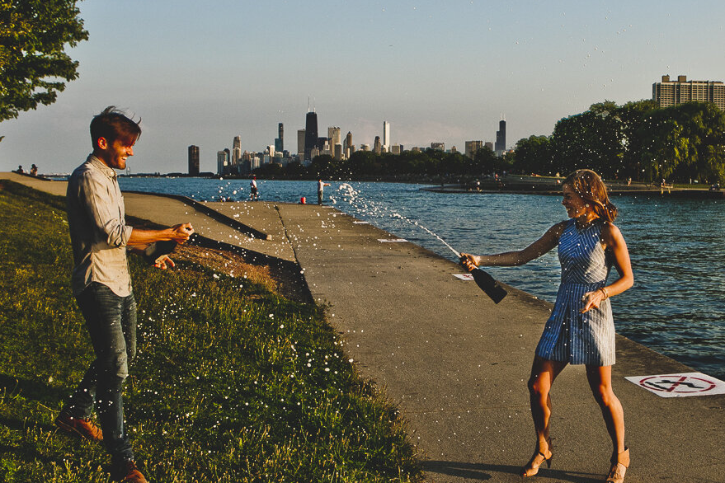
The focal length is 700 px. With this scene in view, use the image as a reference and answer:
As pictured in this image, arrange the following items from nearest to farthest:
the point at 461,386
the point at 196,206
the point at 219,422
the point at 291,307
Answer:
the point at 219,422 < the point at 461,386 < the point at 291,307 < the point at 196,206

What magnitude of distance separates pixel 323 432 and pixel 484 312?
508cm

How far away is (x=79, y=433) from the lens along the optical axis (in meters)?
4.60

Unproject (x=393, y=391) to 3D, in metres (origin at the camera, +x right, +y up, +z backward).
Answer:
(0.27, -1.34, -6.18)

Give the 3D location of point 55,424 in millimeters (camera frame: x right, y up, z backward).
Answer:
(-2104, -1259, -4779)

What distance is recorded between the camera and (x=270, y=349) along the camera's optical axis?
706 cm

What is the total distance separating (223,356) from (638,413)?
3.78 m

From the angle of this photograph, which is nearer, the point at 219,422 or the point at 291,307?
the point at 219,422

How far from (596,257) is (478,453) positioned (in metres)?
1.58

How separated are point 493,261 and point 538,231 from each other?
32761mm

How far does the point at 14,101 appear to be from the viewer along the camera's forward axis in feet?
80.8

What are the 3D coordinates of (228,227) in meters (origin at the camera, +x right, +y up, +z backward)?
(-4.30, 0.46, -22.42)

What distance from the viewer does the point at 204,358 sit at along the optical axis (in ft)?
22.1

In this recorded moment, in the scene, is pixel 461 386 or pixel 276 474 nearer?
pixel 276 474

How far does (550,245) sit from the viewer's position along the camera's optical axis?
4875 millimetres

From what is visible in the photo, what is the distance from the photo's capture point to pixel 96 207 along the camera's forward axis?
3900mm

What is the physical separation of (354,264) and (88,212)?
10780 millimetres

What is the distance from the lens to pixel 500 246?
2792 centimetres

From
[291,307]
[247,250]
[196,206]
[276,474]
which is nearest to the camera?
[276,474]

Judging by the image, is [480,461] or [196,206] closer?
[480,461]

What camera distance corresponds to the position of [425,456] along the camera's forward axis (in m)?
4.76

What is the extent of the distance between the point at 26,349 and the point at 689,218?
50.0 meters

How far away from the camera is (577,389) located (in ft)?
20.4
